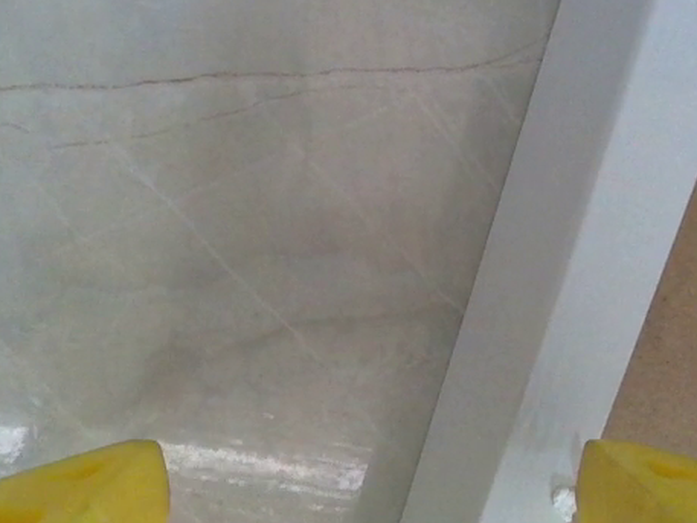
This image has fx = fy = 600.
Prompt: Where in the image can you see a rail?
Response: (623,182)

